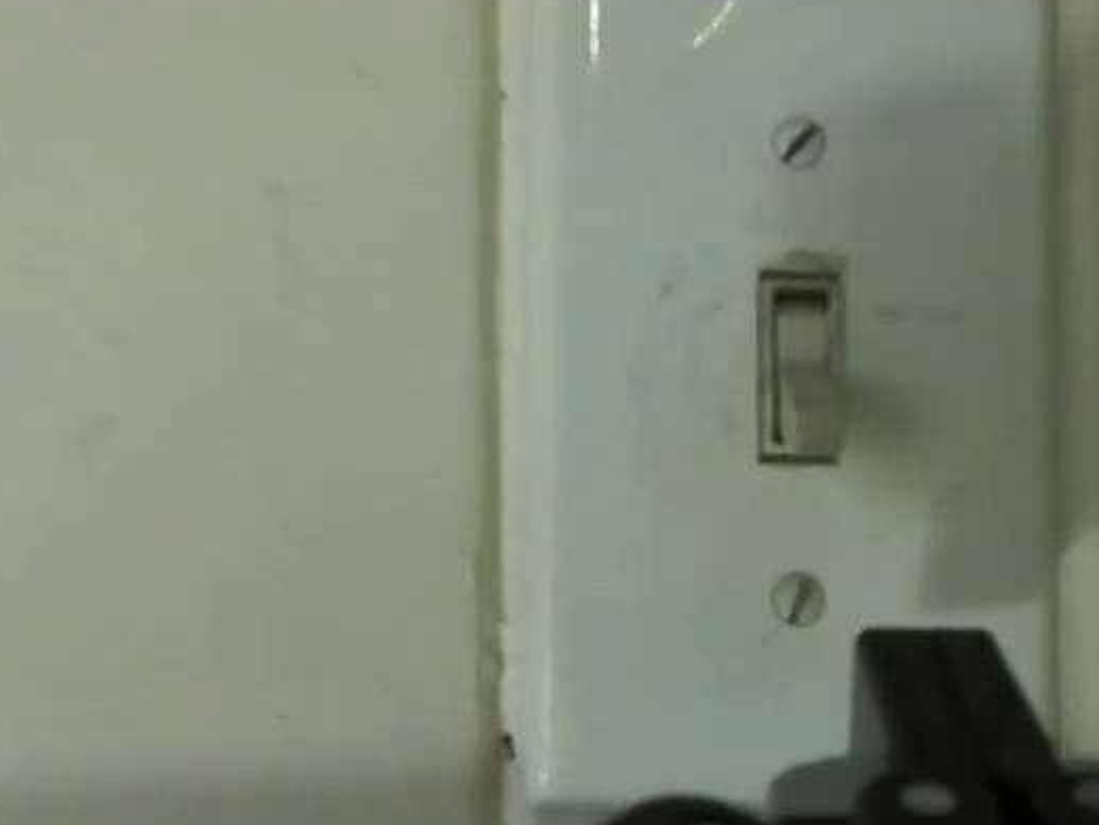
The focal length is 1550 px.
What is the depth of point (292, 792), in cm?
19.6
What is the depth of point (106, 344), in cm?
19.8
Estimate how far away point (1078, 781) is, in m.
0.13
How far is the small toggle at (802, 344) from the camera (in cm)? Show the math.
Real size ≈ 2.6 cm
Edge pixels: (802, 264), (802, 463)
Size in the image = 463 − 264 = 199 px
Depth = focal length × real size ÷ size in the image = 1550 × 2.6 ÷ 199 = 20.3 cm
